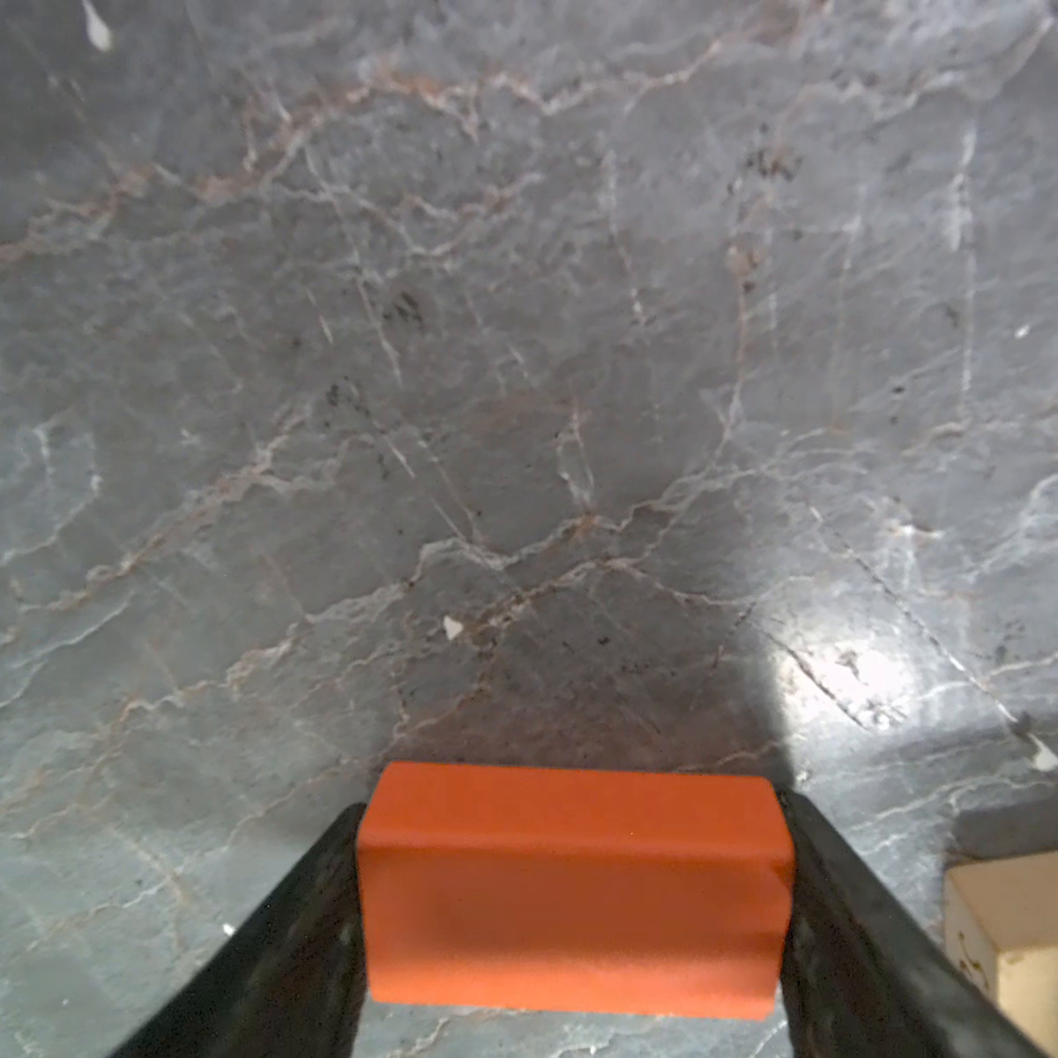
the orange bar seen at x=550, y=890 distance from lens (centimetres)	8.1
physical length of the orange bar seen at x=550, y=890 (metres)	0.059
